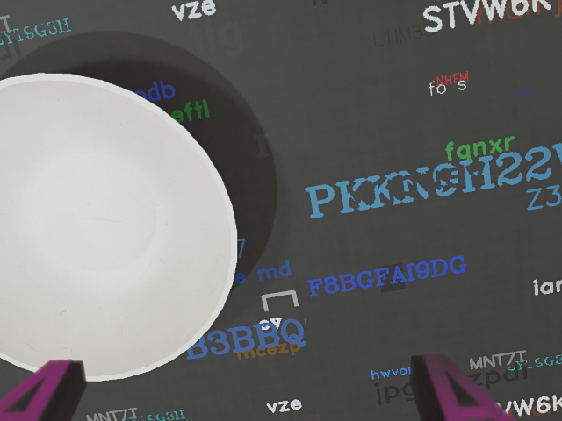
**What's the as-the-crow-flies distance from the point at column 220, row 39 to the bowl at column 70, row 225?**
12.8 centimetres

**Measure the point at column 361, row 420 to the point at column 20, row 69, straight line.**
27.6 centimetres

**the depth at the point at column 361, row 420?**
39.1 centimetres

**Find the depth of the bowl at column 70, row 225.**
34.5 centimetres

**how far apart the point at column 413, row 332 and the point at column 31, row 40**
25.7 centimetres

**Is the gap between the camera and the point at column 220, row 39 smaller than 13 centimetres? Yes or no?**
No

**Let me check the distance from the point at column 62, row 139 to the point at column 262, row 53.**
11.0 centimetres

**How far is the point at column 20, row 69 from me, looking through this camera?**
32.0 centimetres

